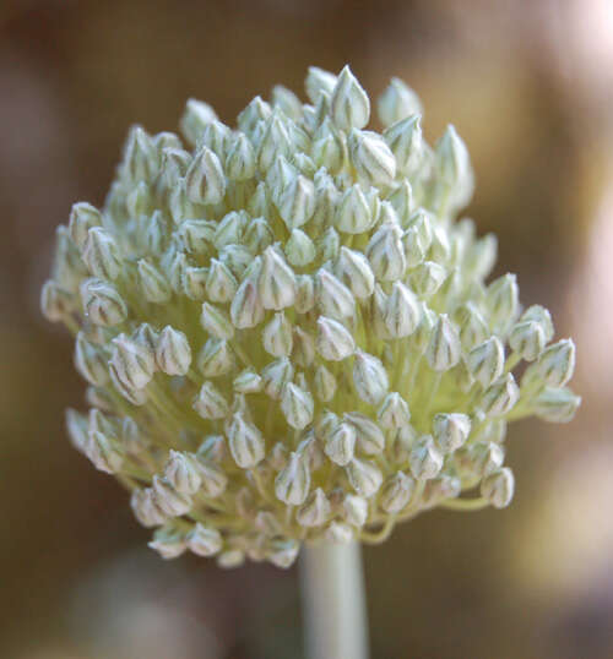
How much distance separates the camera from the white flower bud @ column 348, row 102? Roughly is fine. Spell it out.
Ten centimetres
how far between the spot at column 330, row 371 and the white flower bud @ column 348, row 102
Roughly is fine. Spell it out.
Two centimetres
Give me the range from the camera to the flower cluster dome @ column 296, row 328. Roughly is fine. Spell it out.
Ten centimetres
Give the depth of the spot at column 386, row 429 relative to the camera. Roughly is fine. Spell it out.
Ten centimetres
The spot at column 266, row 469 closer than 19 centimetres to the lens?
Yes
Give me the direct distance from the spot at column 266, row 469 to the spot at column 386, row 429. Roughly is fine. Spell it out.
One centimetre
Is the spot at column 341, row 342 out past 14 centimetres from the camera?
No
